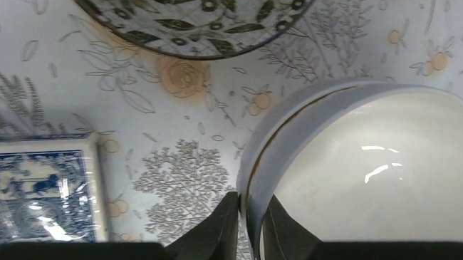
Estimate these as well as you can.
Input: Exercise: find the lateral displacement from the fingertips to the cream round bowl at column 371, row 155. Answer in mm.
Output: right by 66 mm
Input: fingertips to the cream round bowl, forward component along the gripper's axis only (mm)?
Output: ~27 mm
